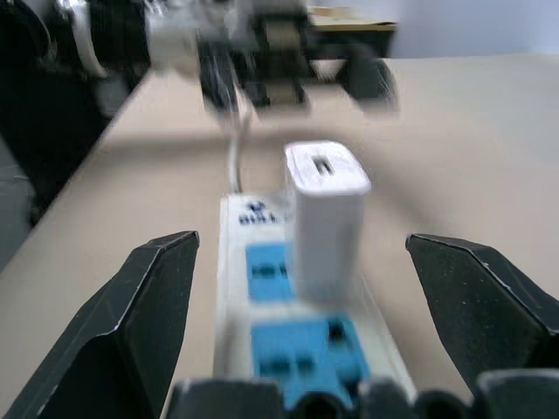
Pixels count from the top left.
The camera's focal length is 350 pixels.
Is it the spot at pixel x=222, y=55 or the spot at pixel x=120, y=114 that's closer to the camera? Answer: It looks like the spot at pixel x=222, y=55 is nearer.
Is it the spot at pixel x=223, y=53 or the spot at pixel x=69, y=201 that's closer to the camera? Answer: It looks like the spot at pixel x=223, y=53 is nearer.
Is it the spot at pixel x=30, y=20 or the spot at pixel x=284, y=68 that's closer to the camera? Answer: It looks like the spot at pixel x=284, y=68 is nearer.
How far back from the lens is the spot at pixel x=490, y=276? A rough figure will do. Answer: I'd estimate 7cm.
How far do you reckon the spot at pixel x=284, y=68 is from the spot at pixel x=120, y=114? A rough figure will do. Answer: My estimate is 31cm.
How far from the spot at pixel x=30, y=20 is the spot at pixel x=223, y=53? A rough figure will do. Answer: Roughly 16cm.
